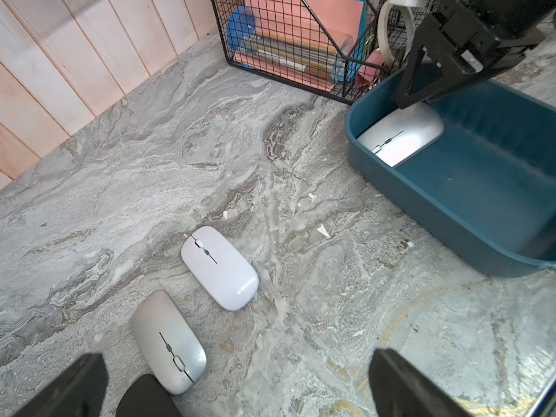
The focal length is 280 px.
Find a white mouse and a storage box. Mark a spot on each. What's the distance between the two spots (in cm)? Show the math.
White mouse: at (220, 268), depth ≈ 33.0 cm
Storage box: at (495, 187), depth ≈ 32.0 cm
Gap across the image ≈ 32.6 cm
Depth gap = 33.0 − 32.0 = 1.0 cm
Distance = √(gap across the image² + depth gap²) = √(32.6² + 1.0²) = 32.6 cm
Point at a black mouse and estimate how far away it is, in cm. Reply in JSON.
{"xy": [151, 414], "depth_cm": 28.2}
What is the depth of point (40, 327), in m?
0.371
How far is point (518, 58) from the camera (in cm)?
25.9
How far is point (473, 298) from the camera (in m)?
0.277
